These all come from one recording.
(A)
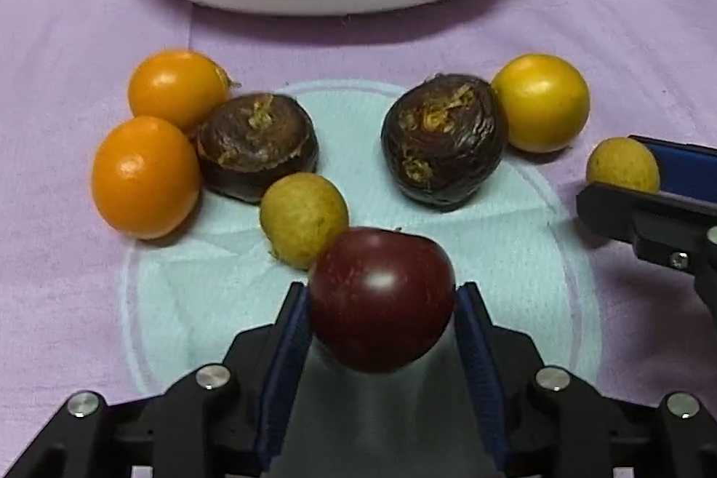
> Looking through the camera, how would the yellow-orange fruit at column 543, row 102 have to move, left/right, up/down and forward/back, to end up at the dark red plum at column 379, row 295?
left by 2.2 inches, then down by 2.0 inches, then back by 1.9 inches
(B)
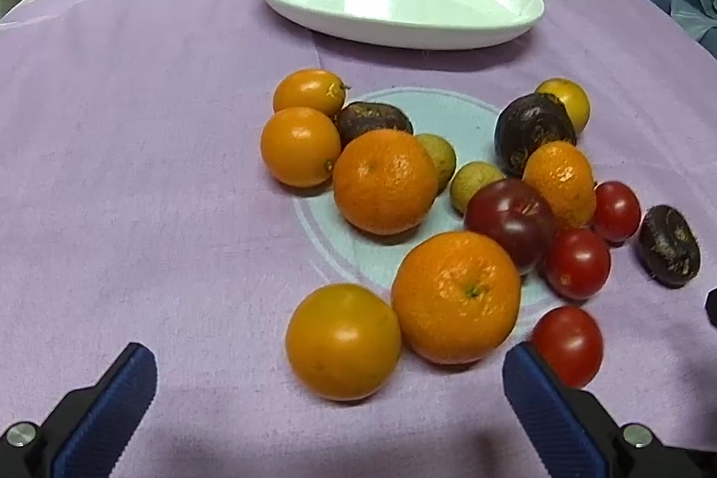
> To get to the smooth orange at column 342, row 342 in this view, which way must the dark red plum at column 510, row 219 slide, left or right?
left
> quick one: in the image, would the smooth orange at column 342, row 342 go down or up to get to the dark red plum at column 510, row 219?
up
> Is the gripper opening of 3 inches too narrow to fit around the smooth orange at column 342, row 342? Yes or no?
no
